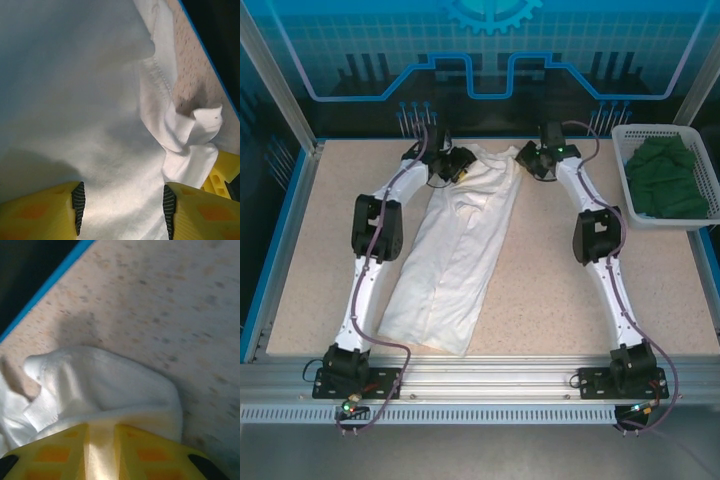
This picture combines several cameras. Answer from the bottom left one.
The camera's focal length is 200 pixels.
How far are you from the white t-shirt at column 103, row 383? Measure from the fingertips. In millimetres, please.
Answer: 23 mm
